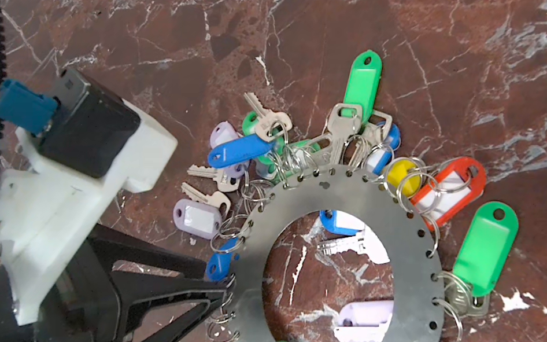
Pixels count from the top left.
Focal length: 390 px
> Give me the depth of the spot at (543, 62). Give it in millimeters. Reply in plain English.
About 196 millimetres from the camera.
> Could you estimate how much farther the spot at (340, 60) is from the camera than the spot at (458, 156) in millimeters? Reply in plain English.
My estimate is 56 millimetres.
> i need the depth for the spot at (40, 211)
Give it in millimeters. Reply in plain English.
Estimated at 168 millimetres.
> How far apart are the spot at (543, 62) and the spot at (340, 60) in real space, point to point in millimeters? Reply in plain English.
Somewhere around 126 millimetres.
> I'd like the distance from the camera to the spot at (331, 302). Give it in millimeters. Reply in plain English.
Around 237 millimetres.
